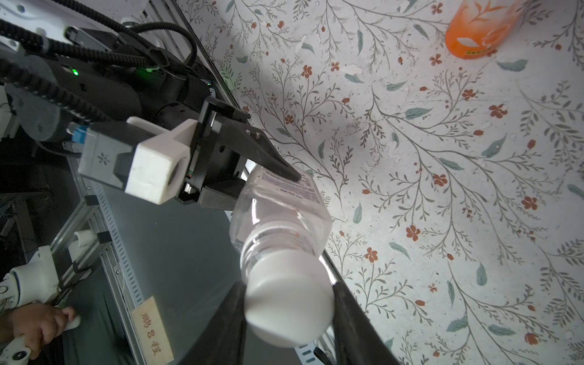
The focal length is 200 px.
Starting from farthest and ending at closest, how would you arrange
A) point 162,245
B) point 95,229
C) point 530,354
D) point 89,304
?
point 89,304, point 95,229, point 162,245, point 530,354

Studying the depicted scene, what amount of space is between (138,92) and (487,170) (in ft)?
1.326

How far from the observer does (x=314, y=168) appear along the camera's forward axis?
0.332 m

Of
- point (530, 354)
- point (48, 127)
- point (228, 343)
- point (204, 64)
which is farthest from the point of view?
point (204, 64)

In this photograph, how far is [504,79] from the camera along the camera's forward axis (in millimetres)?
240

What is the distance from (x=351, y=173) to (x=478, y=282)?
19.7 cm

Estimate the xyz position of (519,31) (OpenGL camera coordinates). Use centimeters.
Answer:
(26.6, 15.9, -23.5)

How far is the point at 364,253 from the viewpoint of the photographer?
0.992 ft

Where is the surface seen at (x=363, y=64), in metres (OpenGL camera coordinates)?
(0.109, 0.158, -0.303)

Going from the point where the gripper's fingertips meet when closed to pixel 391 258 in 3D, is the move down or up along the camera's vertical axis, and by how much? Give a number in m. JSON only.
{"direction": "down", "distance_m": 0.054}

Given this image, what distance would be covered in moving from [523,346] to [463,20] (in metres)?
0.347

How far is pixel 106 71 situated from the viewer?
18.7 cm

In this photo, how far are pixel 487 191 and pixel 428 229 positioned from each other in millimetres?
77

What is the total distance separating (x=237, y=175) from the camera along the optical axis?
0.239 m

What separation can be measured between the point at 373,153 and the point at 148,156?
0.894 ft

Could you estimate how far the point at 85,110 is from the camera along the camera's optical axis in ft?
0.401

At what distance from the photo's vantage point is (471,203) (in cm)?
25.2

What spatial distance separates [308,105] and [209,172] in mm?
209

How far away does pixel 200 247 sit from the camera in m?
0.432

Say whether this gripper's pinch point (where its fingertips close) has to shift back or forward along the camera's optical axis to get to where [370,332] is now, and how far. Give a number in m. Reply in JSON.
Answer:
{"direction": "back", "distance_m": 0.028}

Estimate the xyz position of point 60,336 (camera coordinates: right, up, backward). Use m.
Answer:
(-0.775, -0.498, -0.689)

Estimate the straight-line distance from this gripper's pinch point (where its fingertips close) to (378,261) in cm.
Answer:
24.4

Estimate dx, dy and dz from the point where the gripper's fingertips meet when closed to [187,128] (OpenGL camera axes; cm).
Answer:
(-8.3, 8.9, -6.9)

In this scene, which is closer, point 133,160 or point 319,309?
point 319,309

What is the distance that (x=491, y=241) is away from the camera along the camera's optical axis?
24.5 centimetres

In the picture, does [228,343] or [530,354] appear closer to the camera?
[228,343]

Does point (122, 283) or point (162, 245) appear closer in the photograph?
point (162, 245)
